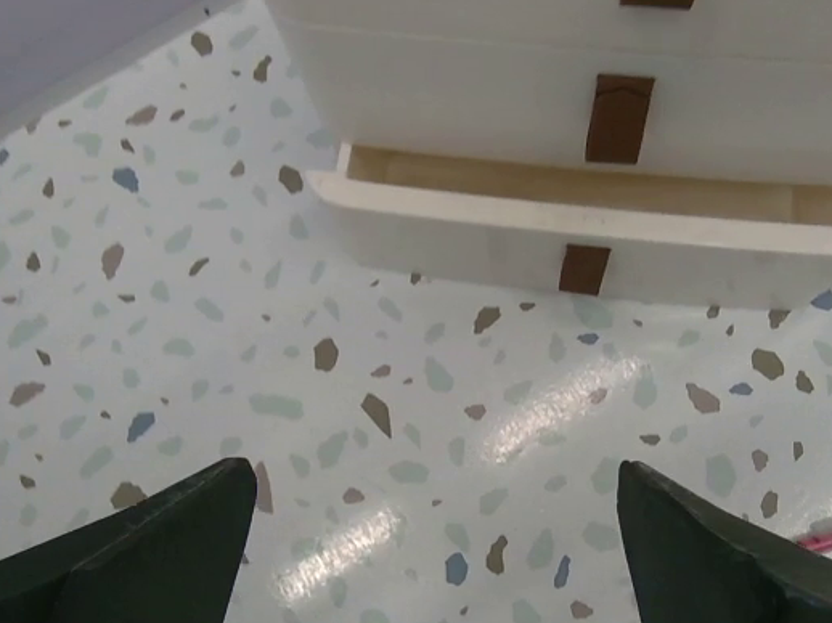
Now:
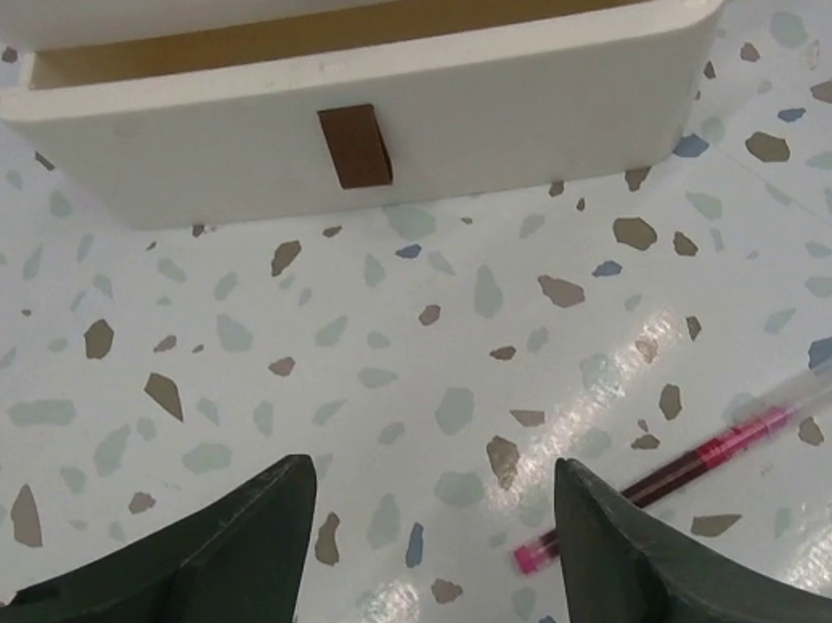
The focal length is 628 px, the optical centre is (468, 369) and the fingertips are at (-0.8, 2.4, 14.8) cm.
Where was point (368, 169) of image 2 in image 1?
[584, 282]
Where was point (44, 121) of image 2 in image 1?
[354, 208]
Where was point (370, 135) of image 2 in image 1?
[599, 266]
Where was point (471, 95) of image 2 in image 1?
[688, 258]
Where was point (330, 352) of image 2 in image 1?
[514, 408]
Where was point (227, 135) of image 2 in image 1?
[487, 241]
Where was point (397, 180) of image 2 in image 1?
[601, 291]
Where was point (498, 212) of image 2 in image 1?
[664, 322]
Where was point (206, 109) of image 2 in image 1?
[485, 228]
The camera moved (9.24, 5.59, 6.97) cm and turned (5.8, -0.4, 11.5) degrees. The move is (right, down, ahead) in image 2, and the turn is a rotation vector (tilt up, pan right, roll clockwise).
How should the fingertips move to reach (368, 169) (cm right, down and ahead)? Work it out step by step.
In image 1: (584, 282)
Lens distortion: small
With the camera's turn undone = (584, 282) rotated by (-5.8, 0.4, -11.5) degrees = (574, 324)
Shift in x = 574 - 368 = 206 px
Pixels from centre = 574 - 468 = 106 px
Depth = (focal length * move right - pixels from centre * move ahead) / shift = (628 * 9.24 - 106 * 6.97) / 206 = (5802.72 - 738.82) / 206 = 5063.9 / 206 = 24.6 cm
Right of the camera = (x - centre x) * depth / focal length = (368 - 468) * 24.6 / 628 = -3.9 cm
Down from the camera = (y - centre y) * depth / focal length = (169 - 369) * 24.6 / 628 = -7.8 cm
Offset = (right, down, depth) - fingertips = (-3.9, -7.8, 24.6) - (-0.8, 2.4, 14.8) = (-3.1, -10.2, 9.8) cm
Would closing now pinch that exact spot? no
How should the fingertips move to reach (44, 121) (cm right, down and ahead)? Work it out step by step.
In image 1: (354, 208)
Lens distortion: small
With the camera's turn undone = (354, 208) rotated by (-5.8, 0.4, -11.5) degrees = (338, 299)
Shift in x = 338 - 44 = 294 px
Pixels from centre = 338 - 468 = -130 px
Depth = (focal length * move right - pixels from centre * move ahead) / shift = (628 * 9.24 - (-130) * 6.97) / 294 = (5802.72 - (-906.1)) / 294 = 6708.82 / 294 = 22.8 cm
Right of the camera: about -15.6 cm
Down from the camera: about -9.2 cm
Offset = (right, down, depth) - fingertips = (-15.6, -9.2, 22.8) - (-0.8, 2.4, 14.8) = (-14.8, -11.6, 8.0) cm
Would closing now pinch that exact spot? no
